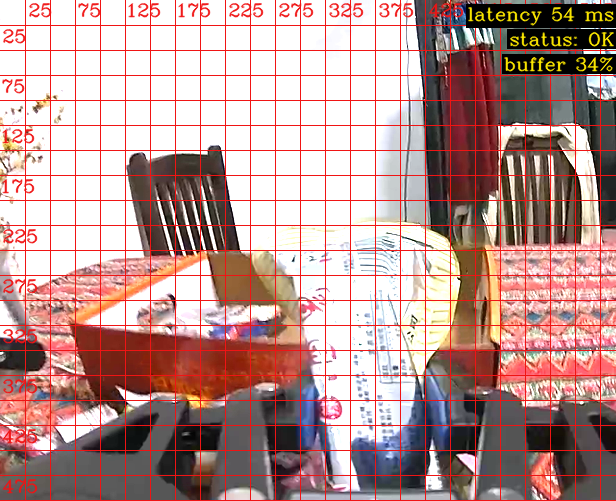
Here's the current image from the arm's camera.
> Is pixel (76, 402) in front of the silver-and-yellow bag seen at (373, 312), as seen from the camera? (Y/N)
N
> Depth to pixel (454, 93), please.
1440 mm
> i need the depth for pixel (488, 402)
84 mm
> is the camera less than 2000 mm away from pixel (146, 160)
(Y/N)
Y
